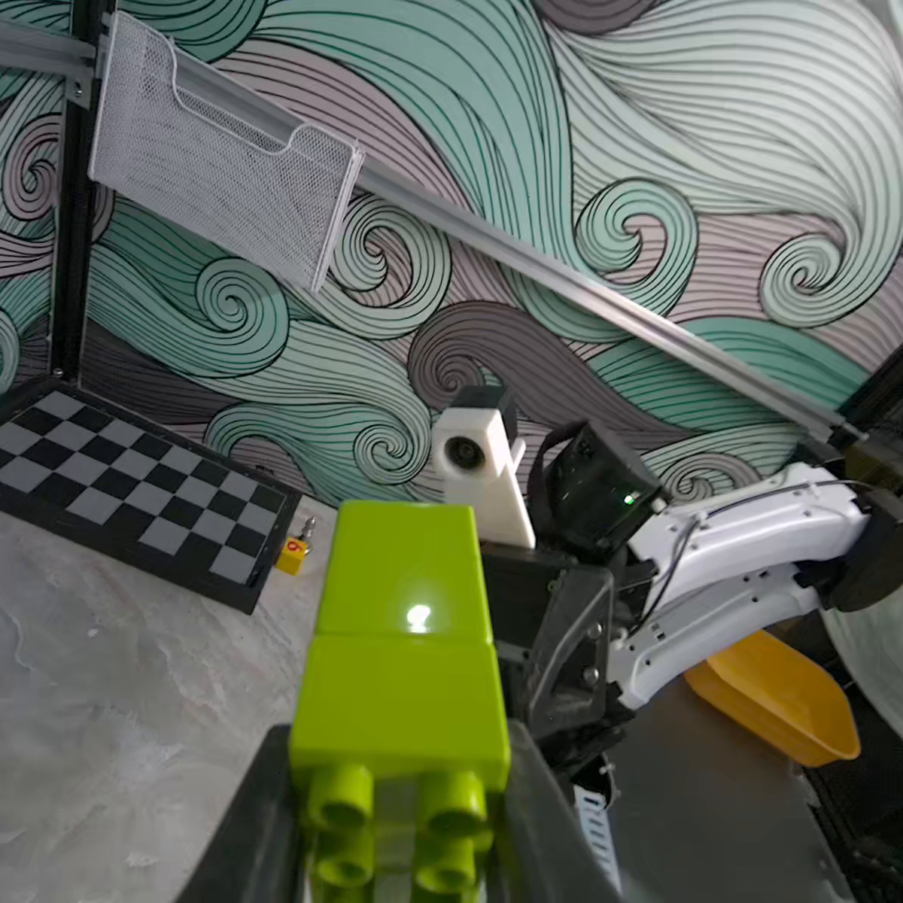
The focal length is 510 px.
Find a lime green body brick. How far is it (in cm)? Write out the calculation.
Pixel: (381, 725)
Opposite edges: (299, 700), (501, 702)
Span in pixels = √((501 - 299)² + (702 - 700)²) = 202 px
Real span ≈ 3.2 cm
Distance from the camera = focal length · real span / span in pixels = 510 · 3.2 / 202 = 8.1 cm
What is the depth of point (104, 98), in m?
0.519
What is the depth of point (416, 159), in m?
0.603
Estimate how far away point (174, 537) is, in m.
0.561
